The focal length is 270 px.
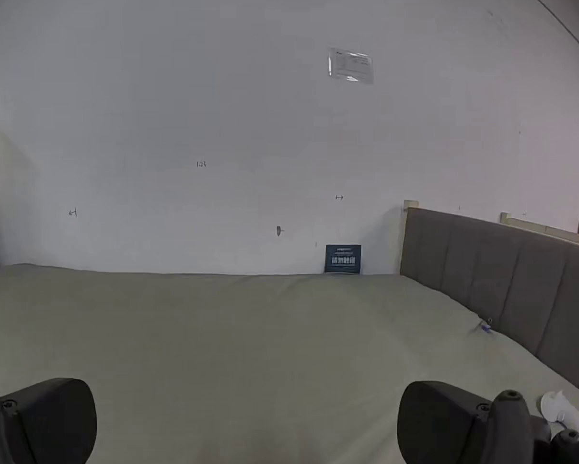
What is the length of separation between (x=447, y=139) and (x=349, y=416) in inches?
55.93

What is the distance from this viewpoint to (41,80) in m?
0.837

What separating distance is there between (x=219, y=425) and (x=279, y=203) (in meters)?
0.935

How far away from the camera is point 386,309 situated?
2.618ft

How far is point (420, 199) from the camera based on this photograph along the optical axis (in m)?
1.297

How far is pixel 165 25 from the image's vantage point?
935 mm

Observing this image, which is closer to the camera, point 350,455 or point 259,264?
point 350,455

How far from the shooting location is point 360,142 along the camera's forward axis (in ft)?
3.923

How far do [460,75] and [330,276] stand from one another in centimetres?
138.7

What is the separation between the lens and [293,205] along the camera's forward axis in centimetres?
118.6

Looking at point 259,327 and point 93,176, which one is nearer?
point 259,327

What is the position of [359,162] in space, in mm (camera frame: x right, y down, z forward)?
(323, -315, 1209)

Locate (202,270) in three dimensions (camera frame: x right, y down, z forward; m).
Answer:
(-0.385, 0.171, 1.151)

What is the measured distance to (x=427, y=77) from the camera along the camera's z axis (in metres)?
1.207

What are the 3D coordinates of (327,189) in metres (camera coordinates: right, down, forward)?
(0.171, -0.190, 1.203)

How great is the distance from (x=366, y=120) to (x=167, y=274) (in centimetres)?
112.6

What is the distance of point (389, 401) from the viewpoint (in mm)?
413

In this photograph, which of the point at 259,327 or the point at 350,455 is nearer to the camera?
the point at 350,455

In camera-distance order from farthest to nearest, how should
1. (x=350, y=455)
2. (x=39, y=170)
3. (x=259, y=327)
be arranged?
(x=39, y=170) → (x=259, y=327) → (x=350, y=455)

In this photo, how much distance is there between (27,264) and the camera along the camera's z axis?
37.58 inches

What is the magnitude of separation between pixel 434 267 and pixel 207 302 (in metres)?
0.830

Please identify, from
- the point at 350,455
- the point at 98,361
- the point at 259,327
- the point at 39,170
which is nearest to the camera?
the point at 350,455

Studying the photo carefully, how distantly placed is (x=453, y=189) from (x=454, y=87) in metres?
0.588
